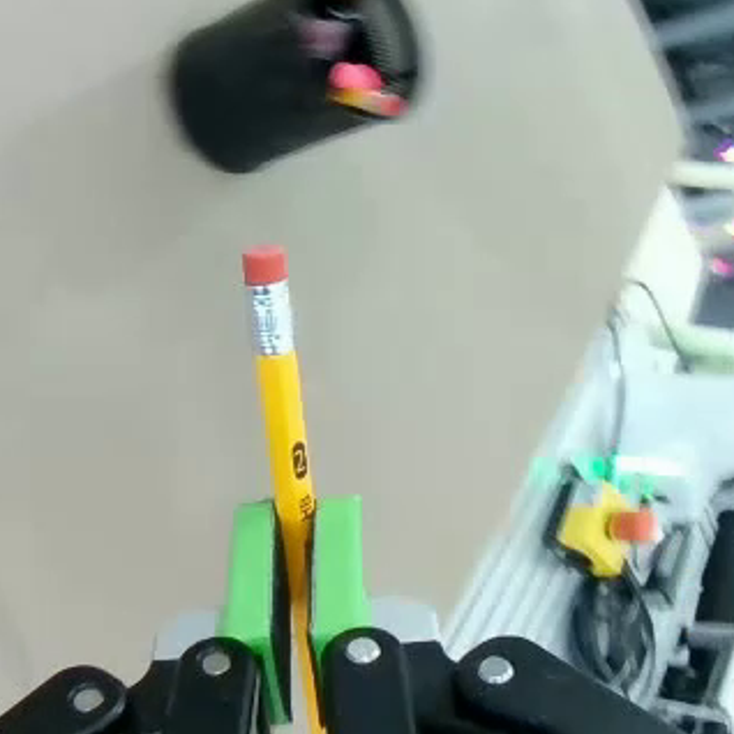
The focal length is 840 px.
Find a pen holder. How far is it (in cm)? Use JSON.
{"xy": [294, 61], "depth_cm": 34.5}
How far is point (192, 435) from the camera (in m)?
0.40
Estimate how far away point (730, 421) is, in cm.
80.1
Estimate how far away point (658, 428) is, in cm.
86.4
